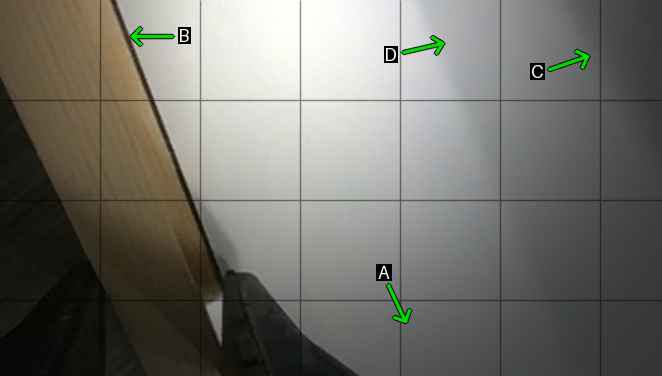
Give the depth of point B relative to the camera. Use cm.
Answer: About 13.0 cm from the camera.
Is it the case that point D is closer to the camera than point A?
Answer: Yep
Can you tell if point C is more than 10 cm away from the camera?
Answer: Yep
